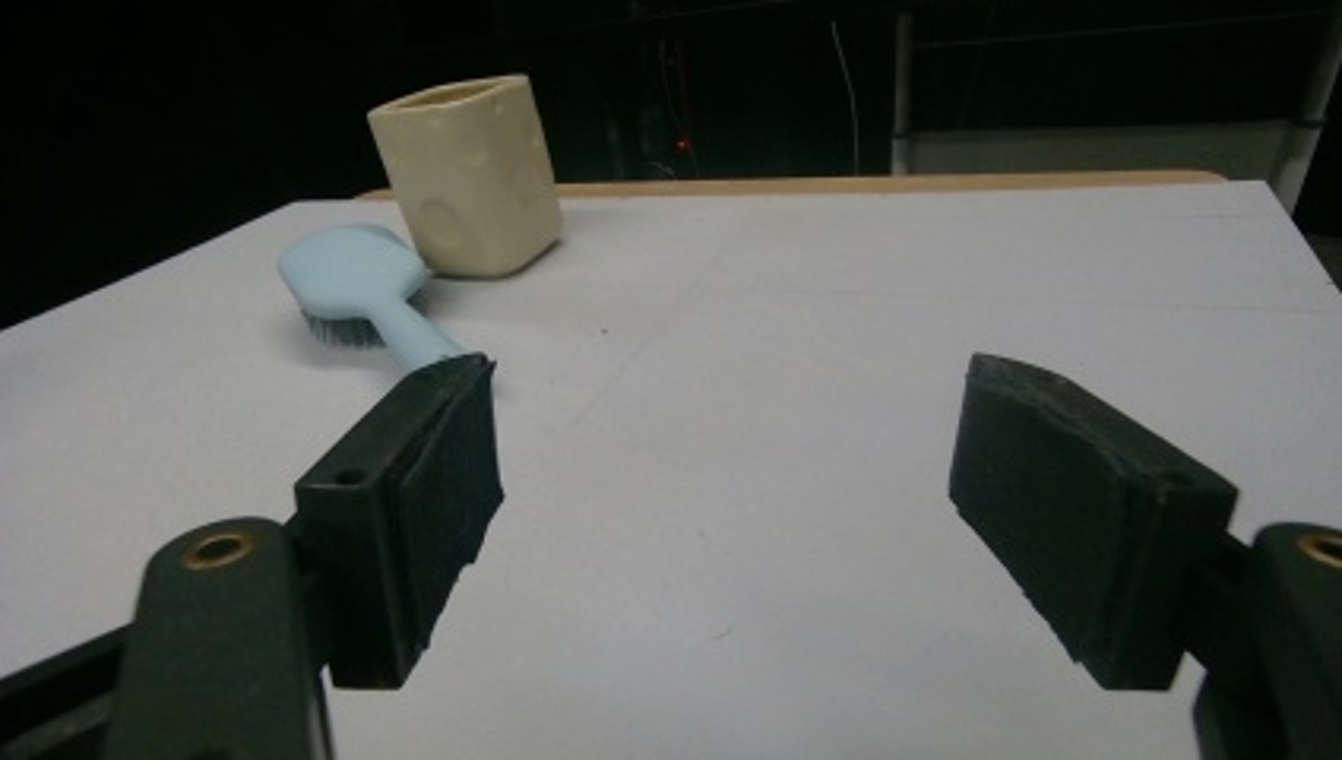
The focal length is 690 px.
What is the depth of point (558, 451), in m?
0.272
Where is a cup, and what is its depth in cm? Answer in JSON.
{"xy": [460, 134], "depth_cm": 38.3}
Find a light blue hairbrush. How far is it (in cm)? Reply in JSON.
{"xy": [352, 273], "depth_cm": 37.5}
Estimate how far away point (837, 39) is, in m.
1.535
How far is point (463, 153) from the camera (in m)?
0.388
